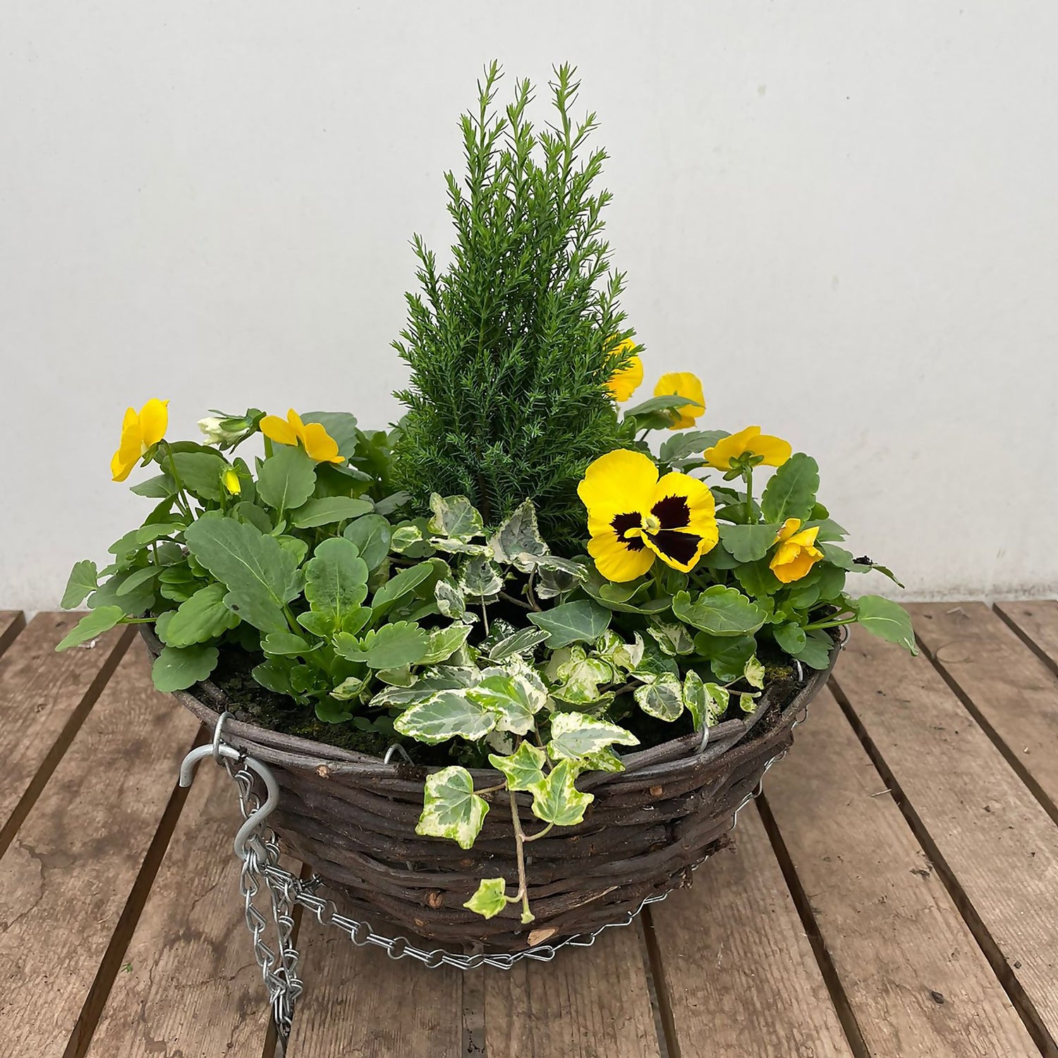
Input: To pick up the dwarf conifer foliage at 516,321, how wide is it across? A rough figure will do.
Output: Approximately 10 cm
Input: how far apart the yellow pansy flower at 645,515 and the basket rim at 415,772
A rough figure will do.
Output: Approximately 16 cm
Input: Can I get the width of the yellow pansy flower at 645,515? A rough figure will do.
Output: Approximately 7 cm
Input: Give me the direct distance from the hanging basket at 561,863 to the dwarf conifer foliage at 516,321. A rough figure will do.
Output: Approximately 25 cm
Input: How long does the dwarf conifer foliage at 516,321 measure from end to end? A rough figure will do.
Output: Approximately 22 cm
